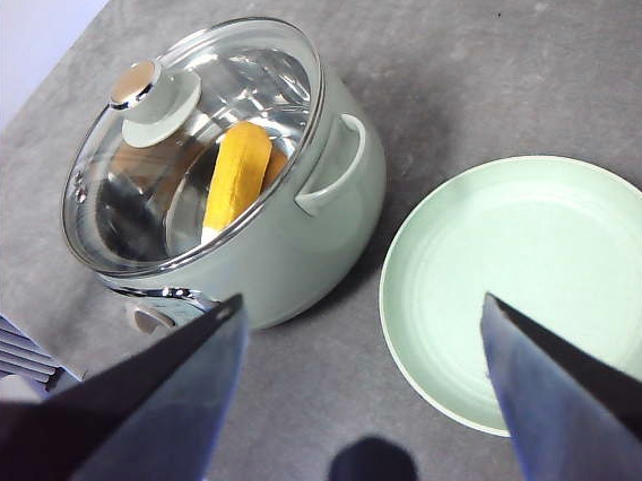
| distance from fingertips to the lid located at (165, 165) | 399 mm |
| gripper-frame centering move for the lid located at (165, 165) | left: 186 mm and down: 63 mm |
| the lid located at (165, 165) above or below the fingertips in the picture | above |
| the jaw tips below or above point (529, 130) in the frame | below |
